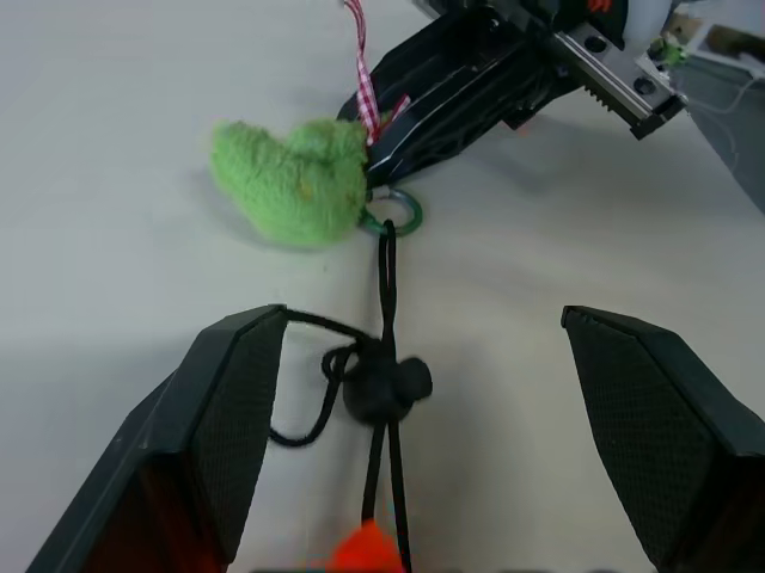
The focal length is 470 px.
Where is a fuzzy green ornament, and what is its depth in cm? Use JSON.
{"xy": [299, 185], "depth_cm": 13.4}
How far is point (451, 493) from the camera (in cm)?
11.2
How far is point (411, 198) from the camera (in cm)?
17.2
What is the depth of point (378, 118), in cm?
15.2
